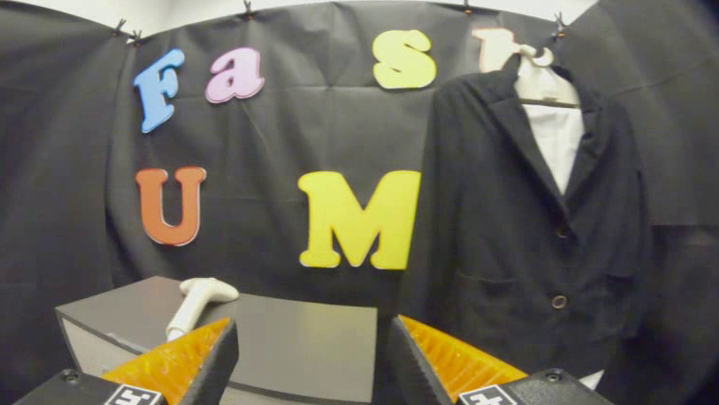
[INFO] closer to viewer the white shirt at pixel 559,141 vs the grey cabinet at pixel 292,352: the grey cabinet
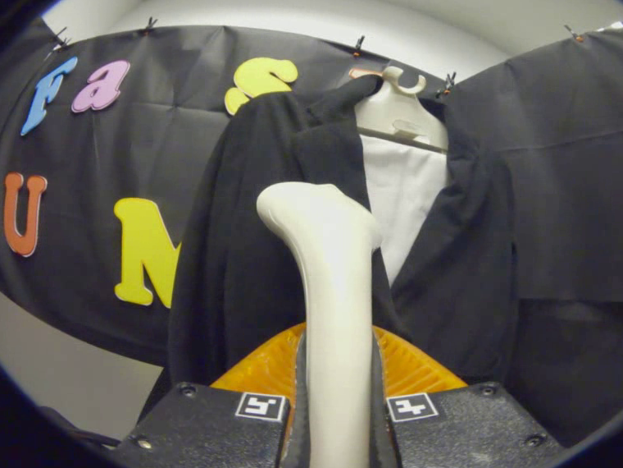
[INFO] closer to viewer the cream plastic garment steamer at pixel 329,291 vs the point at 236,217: the cream plastic garment steamer at pixel 329,291
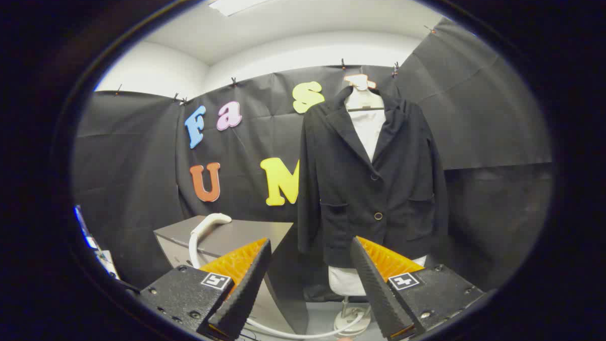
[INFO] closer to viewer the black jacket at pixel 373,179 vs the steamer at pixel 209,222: the black jacket
